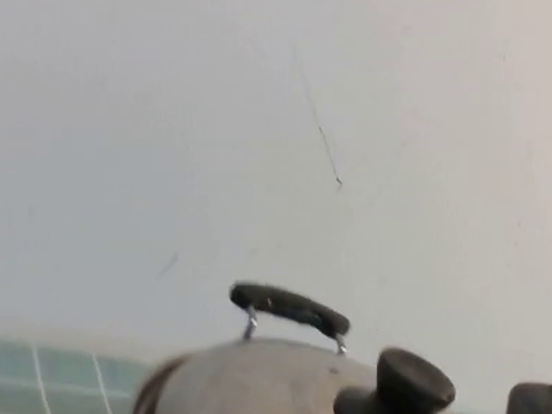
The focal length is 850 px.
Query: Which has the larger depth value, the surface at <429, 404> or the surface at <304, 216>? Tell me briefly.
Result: the surface at <304, 216>
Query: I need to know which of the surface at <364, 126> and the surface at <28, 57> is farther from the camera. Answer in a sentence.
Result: The surface at <364, 126> is further.
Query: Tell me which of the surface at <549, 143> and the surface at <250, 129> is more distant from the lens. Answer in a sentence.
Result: The surface at <549, 143> is more distant.
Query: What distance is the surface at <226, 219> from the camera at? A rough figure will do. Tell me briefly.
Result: 679 millimeters, roughly.
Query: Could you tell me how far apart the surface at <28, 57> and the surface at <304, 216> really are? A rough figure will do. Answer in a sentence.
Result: They're about 259 millimeters apart.
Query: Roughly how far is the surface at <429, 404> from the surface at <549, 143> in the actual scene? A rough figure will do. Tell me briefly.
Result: roughly 431 millimeters
